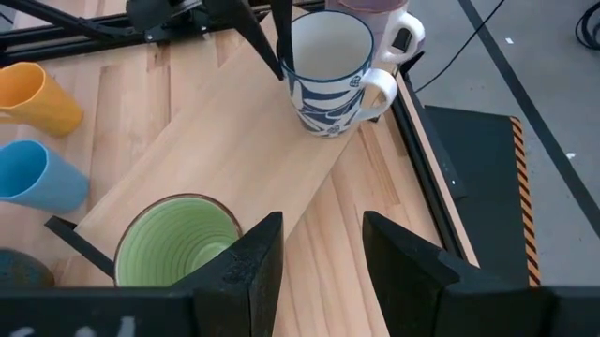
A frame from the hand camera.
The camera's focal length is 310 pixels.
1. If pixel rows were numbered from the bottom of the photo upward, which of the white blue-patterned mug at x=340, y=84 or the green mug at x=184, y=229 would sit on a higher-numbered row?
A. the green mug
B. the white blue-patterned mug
B
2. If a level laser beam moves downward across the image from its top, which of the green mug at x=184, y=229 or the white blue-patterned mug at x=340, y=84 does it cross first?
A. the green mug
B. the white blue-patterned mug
B
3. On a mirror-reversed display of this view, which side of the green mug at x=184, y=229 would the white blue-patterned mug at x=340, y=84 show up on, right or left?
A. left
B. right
A
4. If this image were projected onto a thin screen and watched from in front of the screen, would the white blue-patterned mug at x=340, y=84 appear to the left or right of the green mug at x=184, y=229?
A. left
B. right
B
